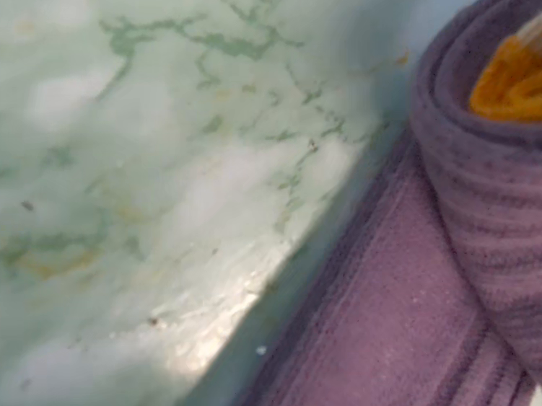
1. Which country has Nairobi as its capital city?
Nairobi is the capital city of Kenya.
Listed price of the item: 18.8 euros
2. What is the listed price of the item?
The listed price of the item is 18.8 euros.
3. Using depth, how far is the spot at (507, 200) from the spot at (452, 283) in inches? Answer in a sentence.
The estimated distance from the spot at (452, 283) to the spot at (507, 200) is 1.3 in.
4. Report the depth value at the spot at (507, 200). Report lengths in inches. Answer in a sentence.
The spot at (507, 200) has a depth from the camera of 2.9 in.
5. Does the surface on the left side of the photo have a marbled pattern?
Yes, it does.
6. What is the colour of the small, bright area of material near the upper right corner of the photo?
It is an orange-yellow colour.
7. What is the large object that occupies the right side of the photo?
It is a piece of purple, ribbed fabric that is partly rolled or folded.
